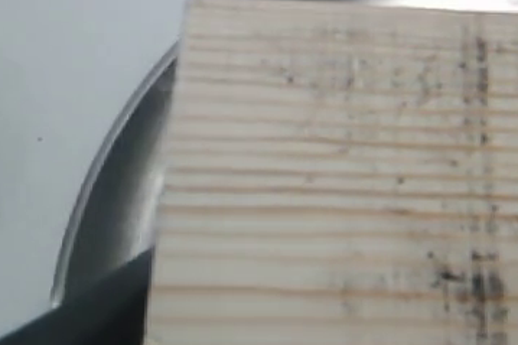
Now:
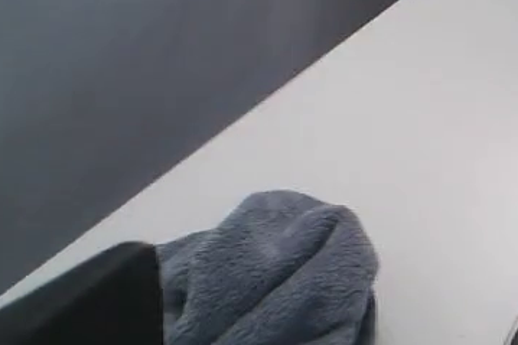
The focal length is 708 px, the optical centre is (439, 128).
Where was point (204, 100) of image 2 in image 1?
out of view
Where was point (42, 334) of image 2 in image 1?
on the gripper
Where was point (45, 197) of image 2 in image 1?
out of view
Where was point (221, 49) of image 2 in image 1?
out of view
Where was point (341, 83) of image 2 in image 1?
out of view
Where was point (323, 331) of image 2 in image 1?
out of view
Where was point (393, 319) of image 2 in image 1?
out of view
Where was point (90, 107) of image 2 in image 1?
out of view
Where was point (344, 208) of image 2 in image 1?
out of view
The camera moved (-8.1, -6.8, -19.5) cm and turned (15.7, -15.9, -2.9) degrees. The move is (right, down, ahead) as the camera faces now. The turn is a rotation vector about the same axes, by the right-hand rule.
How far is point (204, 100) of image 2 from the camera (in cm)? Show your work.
In image 1: out of view, so can't triangulate
Depth by eye ~ 112.5 cm
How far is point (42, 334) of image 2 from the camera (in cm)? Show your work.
In image 1: it moves with the camera, so can't triangulate
Depth by eye ~ 8.8 cm
